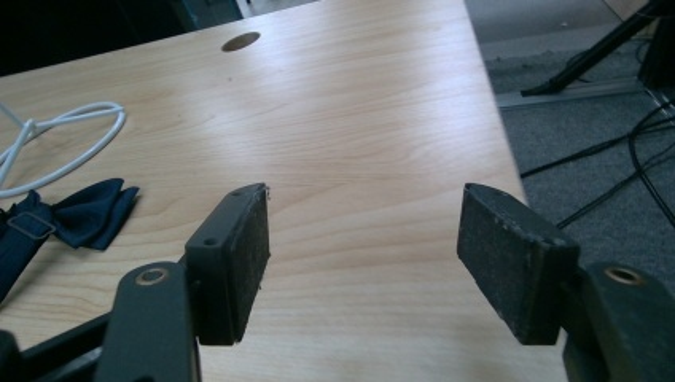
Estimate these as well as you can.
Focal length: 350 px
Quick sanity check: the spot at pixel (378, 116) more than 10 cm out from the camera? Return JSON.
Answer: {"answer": true}
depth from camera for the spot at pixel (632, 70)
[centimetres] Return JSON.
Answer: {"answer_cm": 120.5}
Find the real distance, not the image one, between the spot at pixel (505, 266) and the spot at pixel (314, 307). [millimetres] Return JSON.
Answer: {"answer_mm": 90}
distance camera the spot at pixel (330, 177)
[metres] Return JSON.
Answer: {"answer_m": 0.203}
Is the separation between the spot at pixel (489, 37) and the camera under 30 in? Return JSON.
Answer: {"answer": false}
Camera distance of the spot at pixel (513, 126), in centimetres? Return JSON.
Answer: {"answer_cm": 121.1}
